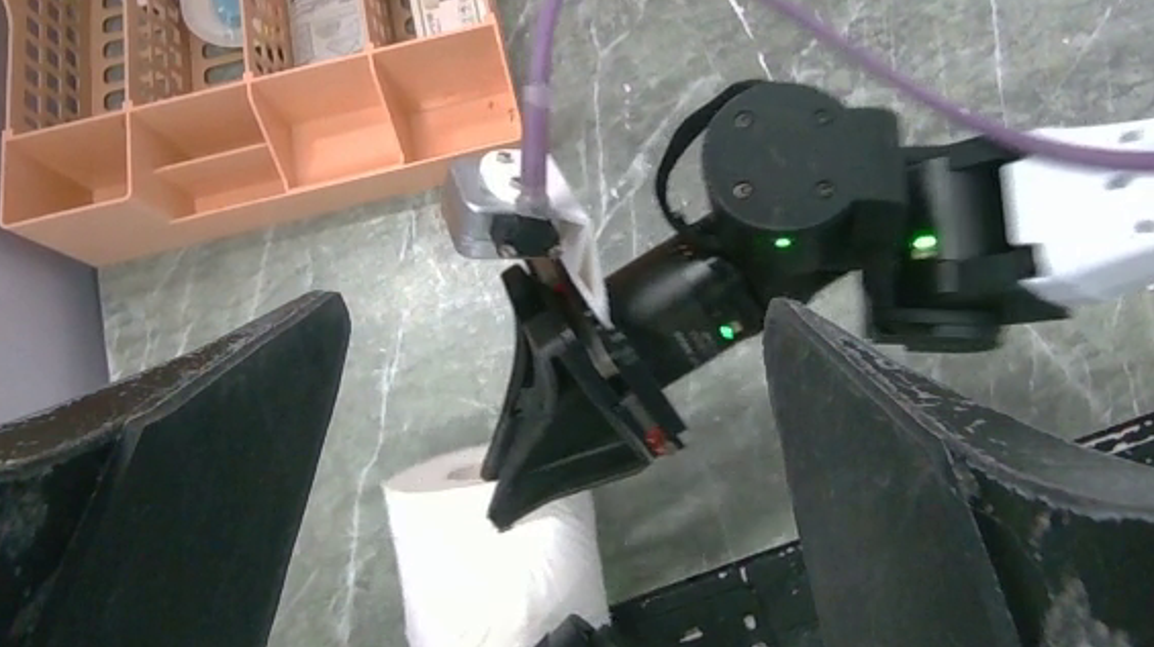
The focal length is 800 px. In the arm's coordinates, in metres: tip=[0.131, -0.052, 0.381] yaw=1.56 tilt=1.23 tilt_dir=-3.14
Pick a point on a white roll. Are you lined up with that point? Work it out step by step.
White roll: at (485, 588)
Spot straight below the gripper: (621, 456)
Gap right in the image ~ -0.064 m
Gap up in the image ~ -0.068 m
Image right, in the arm's axes = (cos(yaw), sin(yaw)) = (cos(1.56), sin(1.56)) = (0.011, 1.000)
Image up, in the arm's axes = (-sin(yaw), cos(yaw)) = (-1.000, 0.011)
Move = gap right * image right + gap up * image up = -0.064 * (0.011, 1.000) + (-0.068) * (-1.000, 0.011) = (0.067, -0.065) m
New position = tip + move = (0.131, -0.052) + (0.067, -0.065) = (0.198, -0.117) m
Distance to move = sqrt(0.067**2 + (-0.065)**2) = 0.093 m
Lined up (within 0.02 m)? 0.093 >= 0.02, so no
